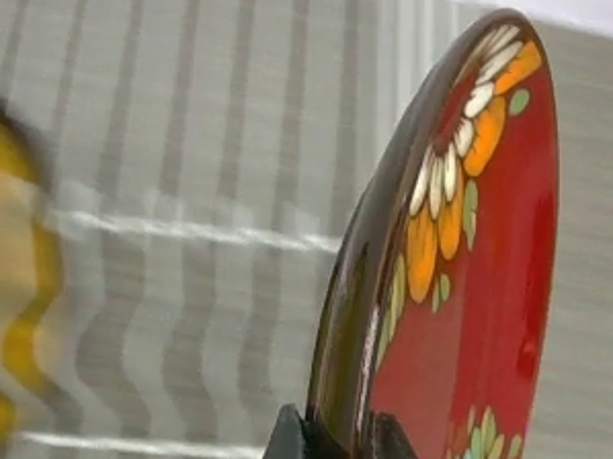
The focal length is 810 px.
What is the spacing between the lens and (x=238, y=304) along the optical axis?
1.374ft

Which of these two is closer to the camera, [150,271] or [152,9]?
[150,271]

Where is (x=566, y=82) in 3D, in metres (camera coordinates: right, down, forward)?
(0.164, -0.092, 0.511)

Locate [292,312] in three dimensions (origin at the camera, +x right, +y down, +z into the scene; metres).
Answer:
(-0.007, 0.044, 0.421)

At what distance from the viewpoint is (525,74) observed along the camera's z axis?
18.8 cm

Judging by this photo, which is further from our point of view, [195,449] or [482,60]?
[195,449]

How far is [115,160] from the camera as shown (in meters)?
0.444

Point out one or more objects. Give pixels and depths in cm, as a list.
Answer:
- glossy red floral plate (454, 263): 18.6 cm

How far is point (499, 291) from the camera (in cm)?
21.2

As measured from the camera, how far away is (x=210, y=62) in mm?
479

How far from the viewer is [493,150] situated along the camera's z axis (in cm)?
19.1

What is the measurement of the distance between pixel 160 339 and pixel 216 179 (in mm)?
95

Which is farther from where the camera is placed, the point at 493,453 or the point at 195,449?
the point at 195,449

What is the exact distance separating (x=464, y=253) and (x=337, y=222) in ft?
0.841

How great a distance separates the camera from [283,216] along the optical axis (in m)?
0.443

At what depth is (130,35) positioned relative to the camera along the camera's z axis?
0.479 metres

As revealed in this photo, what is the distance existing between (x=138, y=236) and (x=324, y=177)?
0.107 m

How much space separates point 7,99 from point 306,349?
8.24 inches
